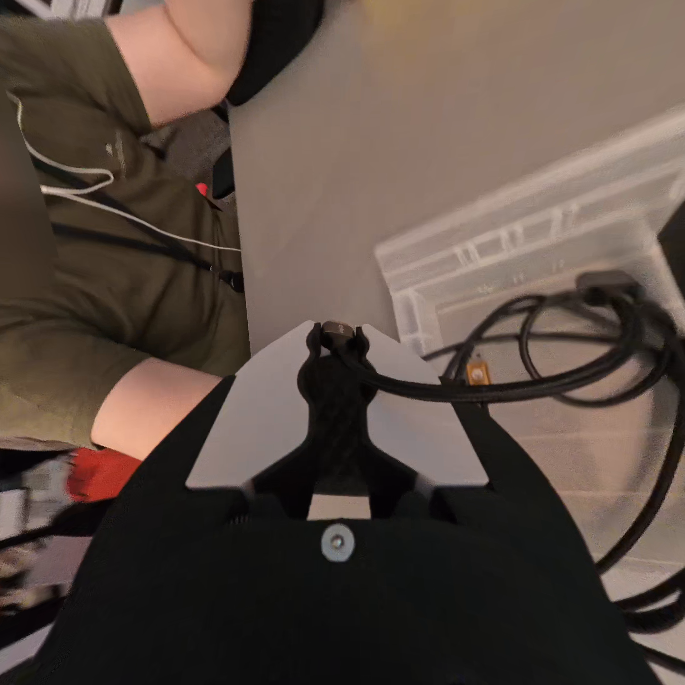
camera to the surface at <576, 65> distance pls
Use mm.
206
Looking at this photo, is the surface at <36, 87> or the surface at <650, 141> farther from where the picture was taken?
surface at <36, 87>
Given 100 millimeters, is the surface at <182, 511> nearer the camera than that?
Yes.
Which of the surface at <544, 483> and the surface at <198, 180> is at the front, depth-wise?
surface at <544, 483>
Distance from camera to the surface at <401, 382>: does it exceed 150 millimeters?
No.
